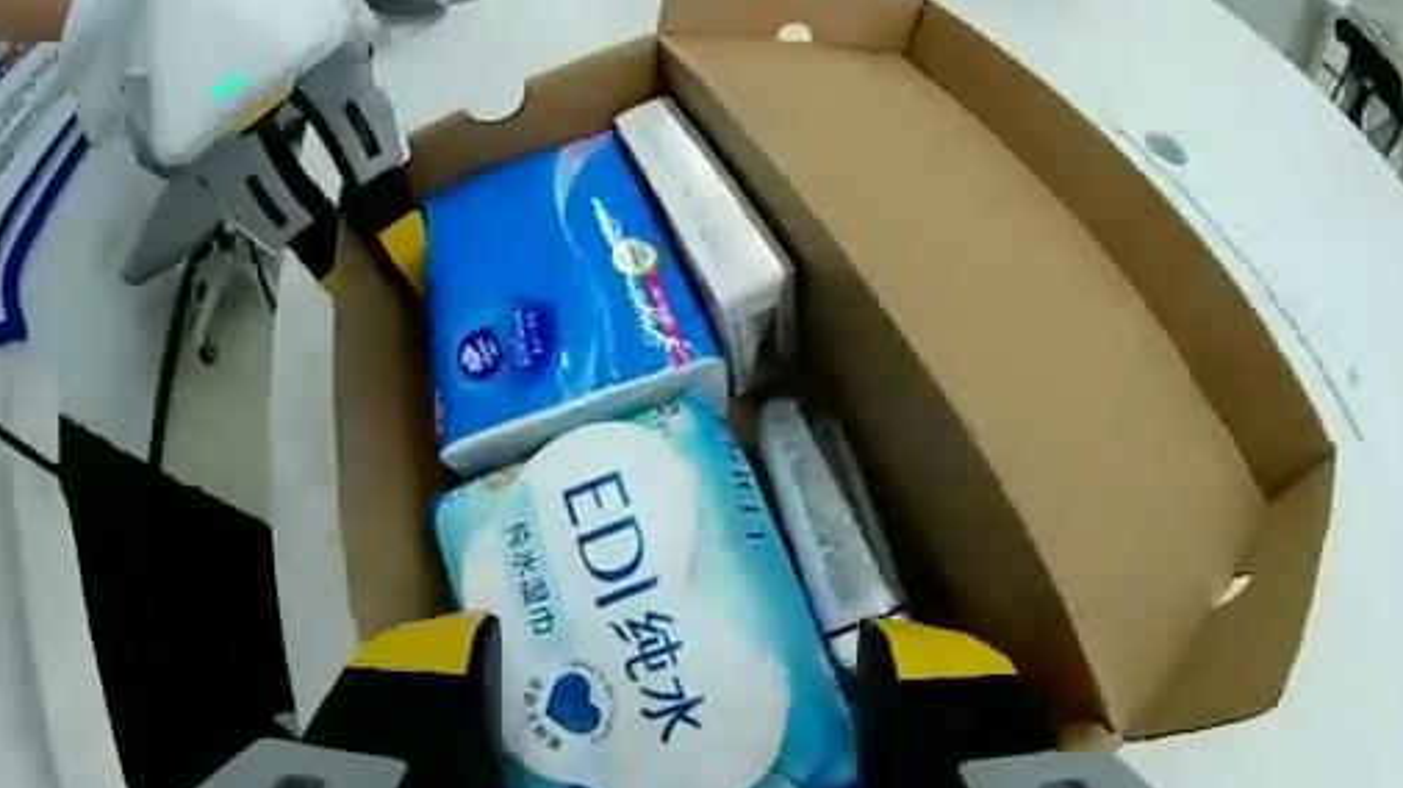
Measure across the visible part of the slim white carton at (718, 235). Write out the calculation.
Real size ≈ 2.9 cm
Opposite edges: (682, 252), (757, 218)
Size in the image = √((757 - 682)² + (252 - 218)²) = 82 px
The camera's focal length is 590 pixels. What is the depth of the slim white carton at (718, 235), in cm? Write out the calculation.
Depth = focal length · real size / size in the image = 590 · 2.9 / 82 = 20.9 cm
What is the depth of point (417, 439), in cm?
20.3
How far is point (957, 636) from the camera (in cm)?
9.1
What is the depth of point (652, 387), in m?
0.18
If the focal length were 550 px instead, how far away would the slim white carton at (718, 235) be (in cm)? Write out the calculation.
Depth = focal length · real size / size in the image = 550 · 2.9 / 82 = 19.5 cm
